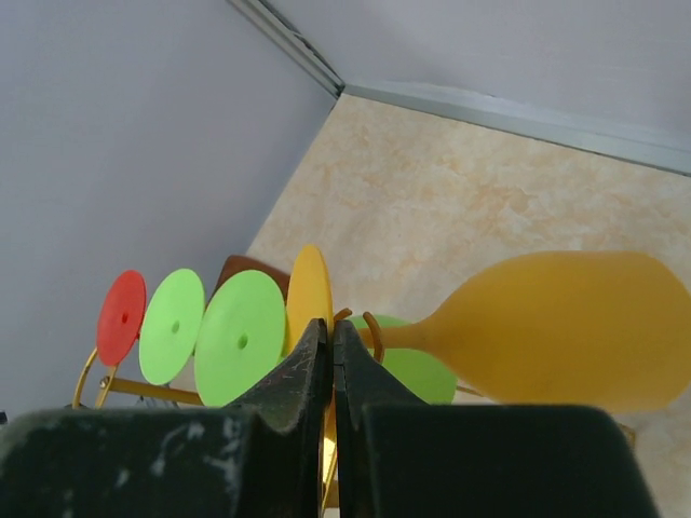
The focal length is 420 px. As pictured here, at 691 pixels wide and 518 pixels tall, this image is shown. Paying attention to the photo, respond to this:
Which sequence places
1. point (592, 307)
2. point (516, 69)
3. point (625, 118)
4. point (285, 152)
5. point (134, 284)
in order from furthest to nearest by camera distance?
point (285, 152), point (516, 69), point (625, 118), point (134, 284), point (592, 307)

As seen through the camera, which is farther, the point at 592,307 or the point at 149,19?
the point at 149,19

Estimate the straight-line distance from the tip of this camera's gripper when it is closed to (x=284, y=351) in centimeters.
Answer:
5.9

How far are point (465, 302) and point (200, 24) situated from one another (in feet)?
2.39

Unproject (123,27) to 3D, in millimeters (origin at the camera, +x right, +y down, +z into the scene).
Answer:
(-342, -363, 645)

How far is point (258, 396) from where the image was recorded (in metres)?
0.08

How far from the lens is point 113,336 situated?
328 millimetres

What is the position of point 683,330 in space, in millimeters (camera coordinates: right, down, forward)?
(133, 27, 164)

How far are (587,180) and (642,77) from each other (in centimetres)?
11.4

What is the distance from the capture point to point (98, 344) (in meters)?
0.34

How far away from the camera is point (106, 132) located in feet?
2.26

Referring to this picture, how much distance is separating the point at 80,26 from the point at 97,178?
0.746ft

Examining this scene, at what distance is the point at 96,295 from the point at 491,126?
0.74 metres

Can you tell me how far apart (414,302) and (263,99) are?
0.51 metres

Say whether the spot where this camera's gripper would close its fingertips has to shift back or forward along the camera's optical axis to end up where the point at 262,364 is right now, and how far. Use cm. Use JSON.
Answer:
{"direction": "forward", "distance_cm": 5.5}

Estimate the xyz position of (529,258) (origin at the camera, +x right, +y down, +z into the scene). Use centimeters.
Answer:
(7.9, -0.2, 18.1)

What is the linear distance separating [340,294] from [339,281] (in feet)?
0.07

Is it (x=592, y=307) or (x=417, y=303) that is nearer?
(x=592, y=307)

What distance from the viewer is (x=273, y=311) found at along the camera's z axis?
210mm

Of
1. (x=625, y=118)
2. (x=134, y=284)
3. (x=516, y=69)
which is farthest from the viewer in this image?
(x=516, y=69)

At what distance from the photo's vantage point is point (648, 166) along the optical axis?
430mm

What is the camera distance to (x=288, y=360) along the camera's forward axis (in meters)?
0.10

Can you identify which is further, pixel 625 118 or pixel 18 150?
pixel 18 150

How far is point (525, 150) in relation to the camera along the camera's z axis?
52.7cm

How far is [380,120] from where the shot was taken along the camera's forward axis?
727 mm

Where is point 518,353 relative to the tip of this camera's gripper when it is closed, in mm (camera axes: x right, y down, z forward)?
(71, 15, 13)

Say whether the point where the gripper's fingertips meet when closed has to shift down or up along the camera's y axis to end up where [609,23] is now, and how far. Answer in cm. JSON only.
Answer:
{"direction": "up", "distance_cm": 21.8}
